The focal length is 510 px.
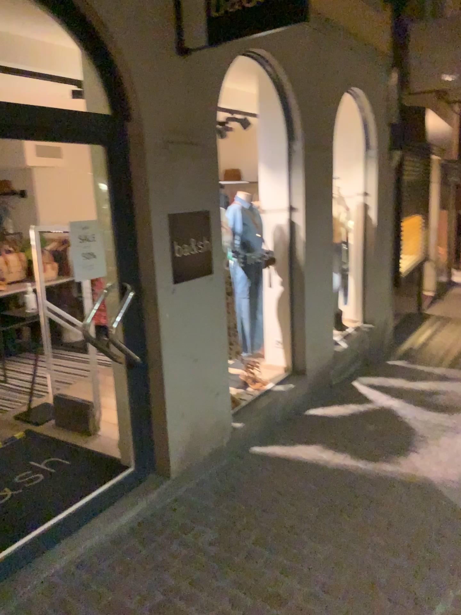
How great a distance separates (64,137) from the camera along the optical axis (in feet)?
7.85

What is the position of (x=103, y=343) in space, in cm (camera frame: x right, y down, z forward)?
(-80, 27, 323)

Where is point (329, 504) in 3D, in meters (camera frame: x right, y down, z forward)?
(0.58, 1.18, 2.97)

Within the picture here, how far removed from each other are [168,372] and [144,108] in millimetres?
1454

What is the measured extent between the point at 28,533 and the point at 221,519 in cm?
99

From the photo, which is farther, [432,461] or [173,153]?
[432,461]

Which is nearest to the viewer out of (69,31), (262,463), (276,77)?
(69,31)

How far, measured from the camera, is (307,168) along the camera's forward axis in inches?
171

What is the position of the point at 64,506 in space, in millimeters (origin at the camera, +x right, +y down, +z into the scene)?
(-900, 1126, 2799)

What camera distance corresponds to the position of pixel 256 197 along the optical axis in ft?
14.8

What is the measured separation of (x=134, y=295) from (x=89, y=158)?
0.77 meters

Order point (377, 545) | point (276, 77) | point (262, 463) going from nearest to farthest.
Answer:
point (377, 545) → point (262, 463) → point (276, 77)

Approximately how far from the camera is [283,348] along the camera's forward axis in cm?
472

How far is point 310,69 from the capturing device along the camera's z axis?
13.8ft

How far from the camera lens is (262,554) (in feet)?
8.25

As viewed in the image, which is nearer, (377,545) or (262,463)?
(377,545)

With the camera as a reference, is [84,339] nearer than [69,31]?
No

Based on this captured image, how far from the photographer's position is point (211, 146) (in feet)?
10.2

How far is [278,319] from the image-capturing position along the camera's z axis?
4.63 meters

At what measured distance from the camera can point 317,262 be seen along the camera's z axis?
4.59m

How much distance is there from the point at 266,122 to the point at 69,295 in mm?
2164

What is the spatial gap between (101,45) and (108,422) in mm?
2467

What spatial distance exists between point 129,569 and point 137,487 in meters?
0.58
